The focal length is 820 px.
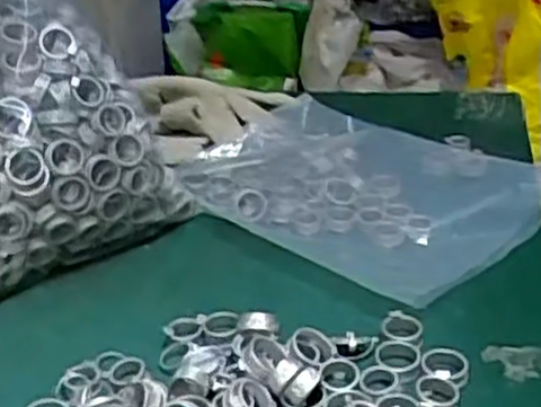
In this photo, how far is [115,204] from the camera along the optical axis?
609 mm

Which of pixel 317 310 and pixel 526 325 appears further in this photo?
pixel 317 310

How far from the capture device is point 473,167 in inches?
27.42

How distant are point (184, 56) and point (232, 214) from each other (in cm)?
147.7

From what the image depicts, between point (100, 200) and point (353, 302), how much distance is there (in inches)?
7.84

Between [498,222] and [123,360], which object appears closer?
[123,360]

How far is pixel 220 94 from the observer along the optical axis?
87.1 cm

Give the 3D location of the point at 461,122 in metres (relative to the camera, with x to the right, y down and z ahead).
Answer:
(0.195, -0.083, 0.832)

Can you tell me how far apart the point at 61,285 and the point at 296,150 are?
0.26 m

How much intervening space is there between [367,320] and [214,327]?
0.10 meters

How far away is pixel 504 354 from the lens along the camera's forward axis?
49.4cm

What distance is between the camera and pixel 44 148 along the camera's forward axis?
573 millimetres

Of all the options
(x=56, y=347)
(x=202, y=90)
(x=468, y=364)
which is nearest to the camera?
(x=468, y=364)

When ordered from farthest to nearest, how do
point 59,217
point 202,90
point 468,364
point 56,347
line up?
point 202,90, point 59,217, point 56,347, point 468,364

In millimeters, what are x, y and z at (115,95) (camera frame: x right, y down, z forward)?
(-117, -82, 613)

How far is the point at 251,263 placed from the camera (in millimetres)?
616

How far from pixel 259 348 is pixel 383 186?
0.24 m

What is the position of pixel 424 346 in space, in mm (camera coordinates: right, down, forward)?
(91, 85, 494)

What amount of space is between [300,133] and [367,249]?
21.4cm

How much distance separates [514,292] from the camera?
549mm

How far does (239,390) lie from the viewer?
45.2 centimetres

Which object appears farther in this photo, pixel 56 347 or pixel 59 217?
pixel 59 217

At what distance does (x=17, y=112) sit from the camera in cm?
57.2
